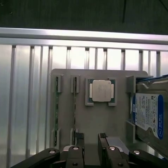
1. Find the depth of the spot at pixel (10, 148).
28.8 centimeters.
2. Find the depth of the CPU @ (101, 90).
27.8 centimeters.
3. Find the depth of the holder @ (112, 119).
28.9 centimeters.
4. Find the depth of the drive @ (154, 116).
19.2 centimeters.
5. Find the depth of the tabletop @ (15, 105).
29.3 centimeters.
6. Find the depth of the ram @ (57, 112).
27.9 centimeters.
